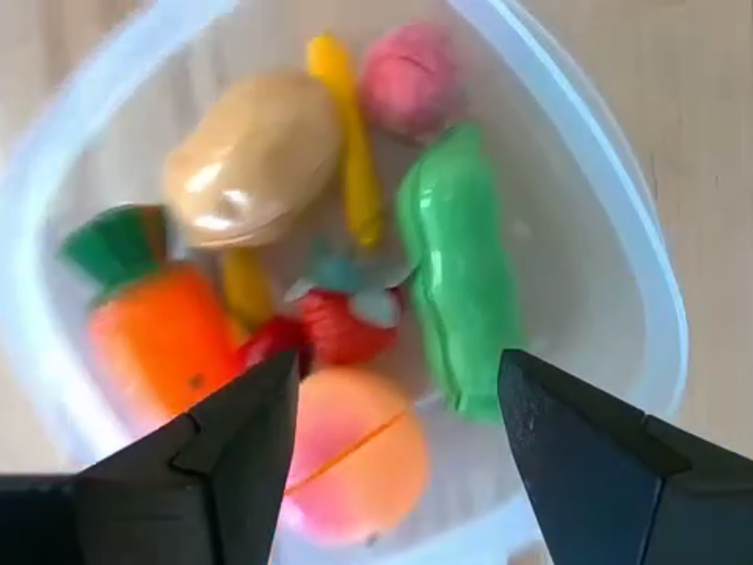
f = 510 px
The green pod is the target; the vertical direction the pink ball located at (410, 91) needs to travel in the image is down.
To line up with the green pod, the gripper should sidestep right.
